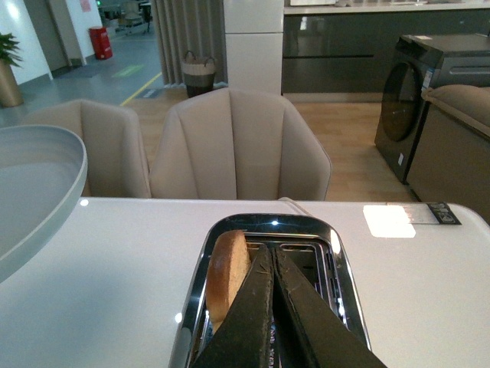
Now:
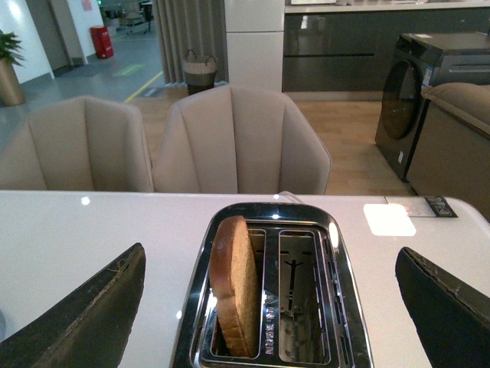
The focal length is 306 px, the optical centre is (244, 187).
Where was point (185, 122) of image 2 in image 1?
[183, 126]
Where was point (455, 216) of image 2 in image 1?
[459, 223]
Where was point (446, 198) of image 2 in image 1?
[449, 205]
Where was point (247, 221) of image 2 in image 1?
[246, 234]
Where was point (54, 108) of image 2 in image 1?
[50, 112]
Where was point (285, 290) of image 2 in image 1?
hidden
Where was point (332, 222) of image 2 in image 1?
[334, 235]
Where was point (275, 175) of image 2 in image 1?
[274, 179]
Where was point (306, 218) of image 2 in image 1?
[307, 231]
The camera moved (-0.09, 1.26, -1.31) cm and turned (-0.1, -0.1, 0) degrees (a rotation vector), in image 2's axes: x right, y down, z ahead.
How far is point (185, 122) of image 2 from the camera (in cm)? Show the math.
In image 1: (183, 126)
Lens distortion: small
Without the rotation = (183, 126) rotated by (0.1, 0.1, 0) degrees = (184, 125)
Disparity in y = 125 − 122 = 3 px, too small to triangulate
Depth by eye ≈ 85.4 cm
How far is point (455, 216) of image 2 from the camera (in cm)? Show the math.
In image 1: (459, 223)
Lens distortion: small
Without the rotation = (459, 223) rotated by (0.1, 0.1, 0) degrees = (460, 223)
Disparity in y = 223 − 216 = 7 px, too small to triangulate
Depth by eye ≈ 65.4 cm
